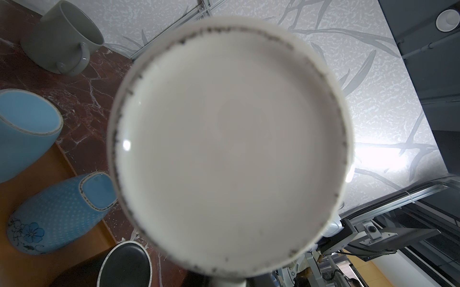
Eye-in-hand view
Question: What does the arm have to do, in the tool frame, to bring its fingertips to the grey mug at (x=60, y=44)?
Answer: Left 32.0cm, up 10.8cm, forward 29.8cm

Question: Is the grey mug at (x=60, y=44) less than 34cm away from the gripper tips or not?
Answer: No

